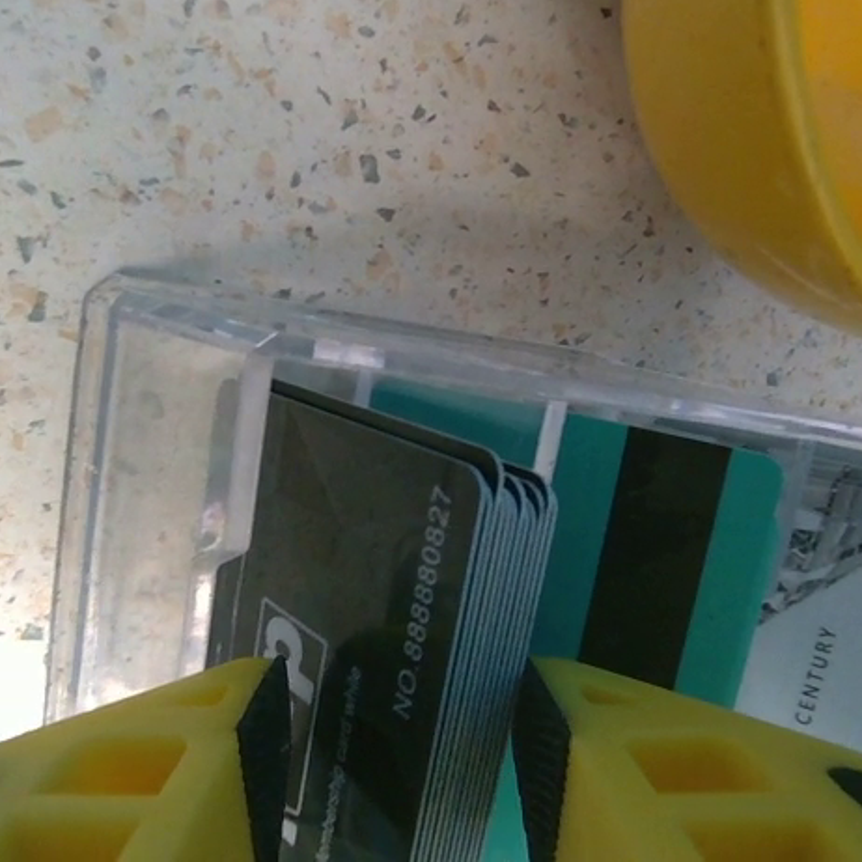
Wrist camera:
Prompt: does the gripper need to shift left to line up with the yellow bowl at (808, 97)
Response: nope

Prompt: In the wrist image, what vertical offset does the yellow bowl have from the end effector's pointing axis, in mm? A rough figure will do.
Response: 69 mm up

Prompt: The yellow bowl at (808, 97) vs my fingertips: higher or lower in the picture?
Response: higher

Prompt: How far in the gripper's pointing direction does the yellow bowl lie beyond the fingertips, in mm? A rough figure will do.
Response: about 15 mm

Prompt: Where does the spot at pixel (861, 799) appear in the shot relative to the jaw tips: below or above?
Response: below

